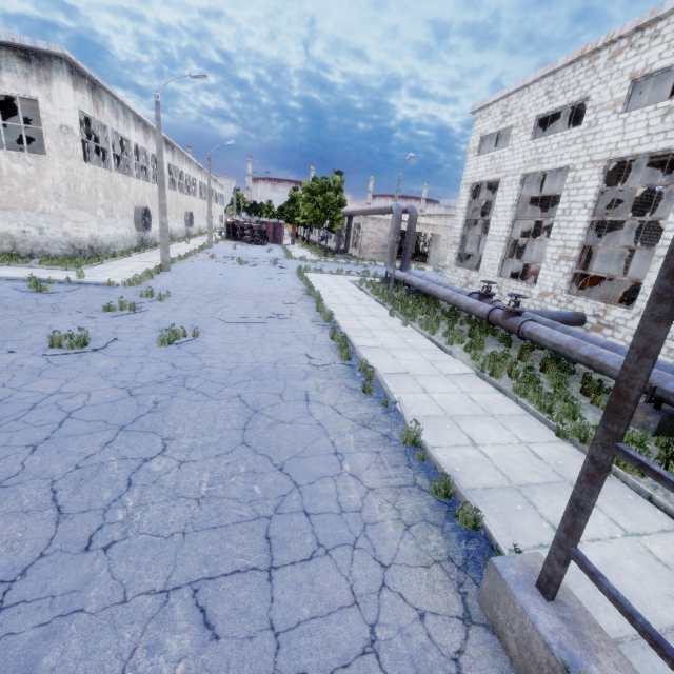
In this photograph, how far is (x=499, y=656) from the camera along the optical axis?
3.01 metres

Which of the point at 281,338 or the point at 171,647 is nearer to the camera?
the point at 171,647

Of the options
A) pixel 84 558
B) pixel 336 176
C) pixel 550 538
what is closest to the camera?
pixel 84 558

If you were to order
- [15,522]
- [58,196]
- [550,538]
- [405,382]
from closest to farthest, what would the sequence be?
[15,522], [550,538], [405,382], [58,196]

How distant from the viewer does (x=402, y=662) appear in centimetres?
289

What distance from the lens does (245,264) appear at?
83.3 feet

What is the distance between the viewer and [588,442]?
20.2ft

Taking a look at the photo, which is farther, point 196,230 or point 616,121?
point 196,230

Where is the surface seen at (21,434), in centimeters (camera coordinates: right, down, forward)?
(-480, 148, 513)

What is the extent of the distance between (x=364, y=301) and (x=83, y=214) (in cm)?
1645

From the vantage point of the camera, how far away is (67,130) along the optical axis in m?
17.3

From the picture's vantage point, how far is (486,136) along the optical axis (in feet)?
65.2

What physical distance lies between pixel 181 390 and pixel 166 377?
72 centimetres

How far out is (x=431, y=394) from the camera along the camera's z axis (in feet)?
25.9

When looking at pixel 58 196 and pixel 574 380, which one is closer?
pixel 574 380

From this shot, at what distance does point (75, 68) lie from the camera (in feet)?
57.5

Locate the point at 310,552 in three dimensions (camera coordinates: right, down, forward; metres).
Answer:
(-0.30, 2.42, 3.78)

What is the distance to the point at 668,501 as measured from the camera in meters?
5.20

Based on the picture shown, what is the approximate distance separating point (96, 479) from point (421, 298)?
16964 millimetres

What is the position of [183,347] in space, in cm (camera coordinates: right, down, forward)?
(-412, 27, 907)

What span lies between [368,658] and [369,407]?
435 centimetres

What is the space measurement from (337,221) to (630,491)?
35.2m

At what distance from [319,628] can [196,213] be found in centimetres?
5550
